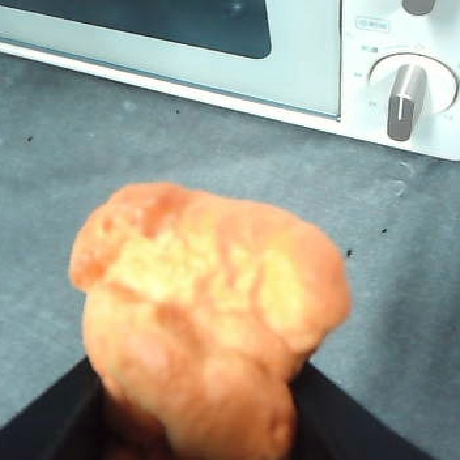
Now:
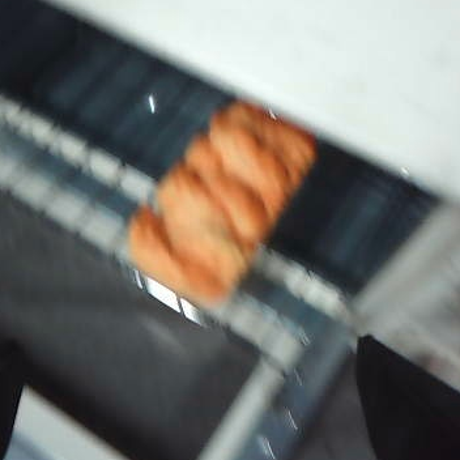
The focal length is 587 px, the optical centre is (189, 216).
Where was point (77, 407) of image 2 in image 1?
hidden
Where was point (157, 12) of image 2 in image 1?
out of view
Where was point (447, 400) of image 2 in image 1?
on the gripper
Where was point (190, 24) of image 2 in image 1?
out of view
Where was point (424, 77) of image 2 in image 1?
out of view
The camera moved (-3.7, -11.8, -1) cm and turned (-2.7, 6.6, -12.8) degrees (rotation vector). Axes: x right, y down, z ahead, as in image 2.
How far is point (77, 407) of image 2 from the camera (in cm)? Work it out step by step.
In image 1: hidden, so can't triangulate
Depth by eye ≈ 33.6 cm
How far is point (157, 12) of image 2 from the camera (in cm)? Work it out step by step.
In image 1: out of view, so can't triangulate
Depth by eye ≈ 19.7 cm
